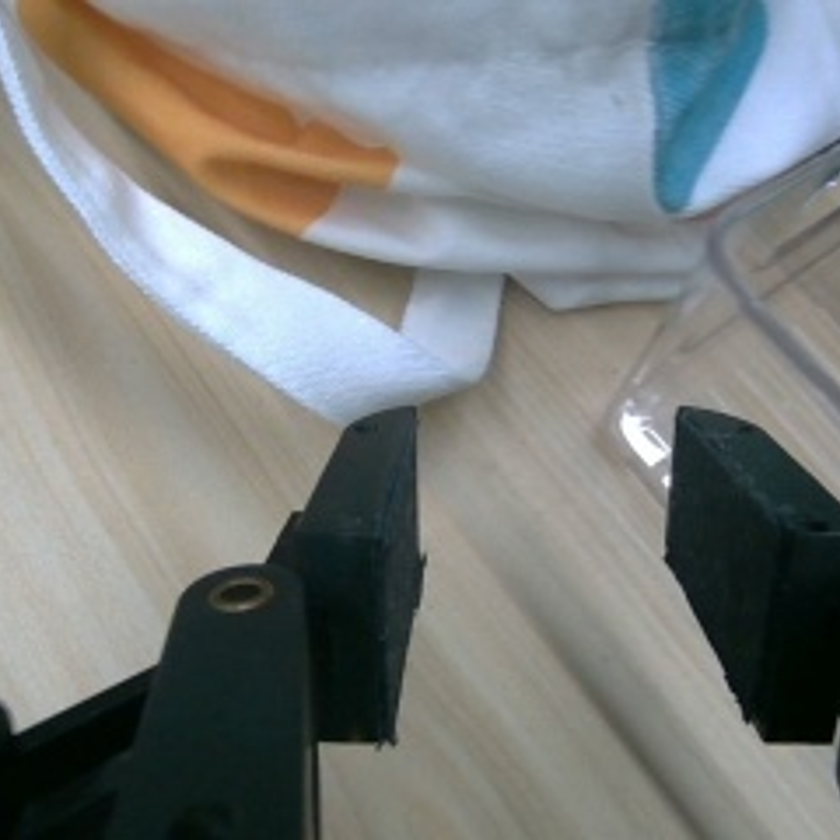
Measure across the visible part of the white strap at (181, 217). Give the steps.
Actual size: about 9.7 cm
Edge pixels: (22, 128), (471, 380)
Size in the image = sqrt((471 - 22)^2 + (380 - 128)^2) = 515 px
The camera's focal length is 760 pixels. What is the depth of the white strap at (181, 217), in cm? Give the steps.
Distance = focal length * actual size / size in the image = 760 * 9.7 / 515 = 14.3 cm
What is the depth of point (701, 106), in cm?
14.2
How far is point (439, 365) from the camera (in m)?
0.16
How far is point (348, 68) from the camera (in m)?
0.14
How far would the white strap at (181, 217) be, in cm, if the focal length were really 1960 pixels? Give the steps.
Distance = focal length * actual size / size in the image = 1960 * 9.7 / 515 = 36.9 cm
